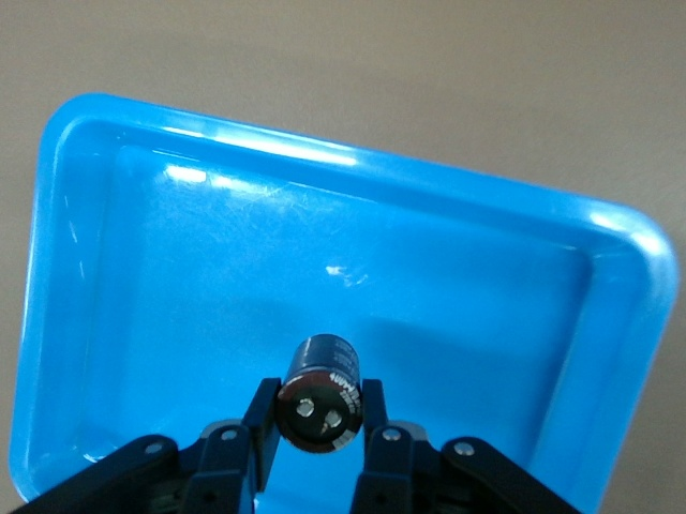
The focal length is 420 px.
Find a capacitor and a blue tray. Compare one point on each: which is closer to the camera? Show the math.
Capacitor: at (317, 398), depth ≈ 13.7 cm
Blue tray: at (200, 243), depth ≈ 24.9 cm
Depths: 13.7 < 24.9
Closer: capacitor
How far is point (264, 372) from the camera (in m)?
0.253
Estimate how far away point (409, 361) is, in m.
0.239
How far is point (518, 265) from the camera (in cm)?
22.3
